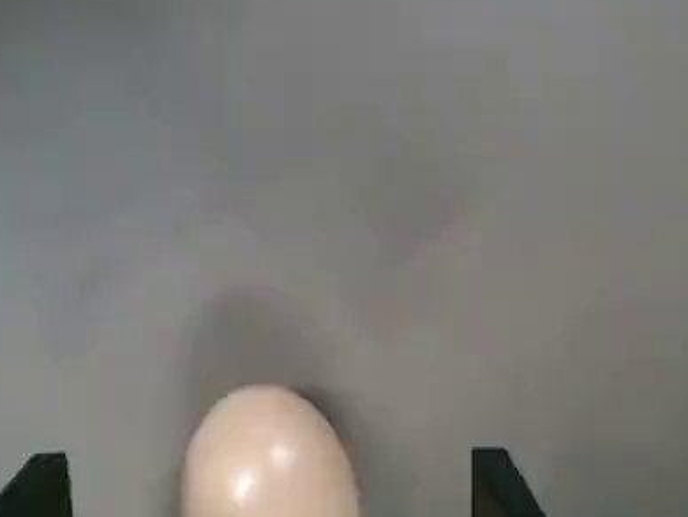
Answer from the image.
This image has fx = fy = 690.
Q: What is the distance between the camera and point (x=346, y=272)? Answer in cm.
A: about 19.9 cm
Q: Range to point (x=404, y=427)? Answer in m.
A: about 0.198 m
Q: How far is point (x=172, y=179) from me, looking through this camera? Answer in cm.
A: about 19.5 cm
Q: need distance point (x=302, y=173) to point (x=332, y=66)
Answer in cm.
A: about 3.4 cm
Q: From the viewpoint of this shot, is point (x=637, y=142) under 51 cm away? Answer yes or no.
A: yes
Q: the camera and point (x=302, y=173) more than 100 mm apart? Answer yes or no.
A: yes
